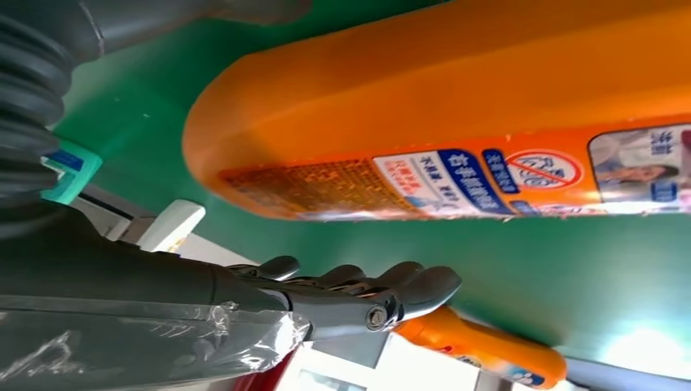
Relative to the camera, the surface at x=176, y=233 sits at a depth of 14.4in.
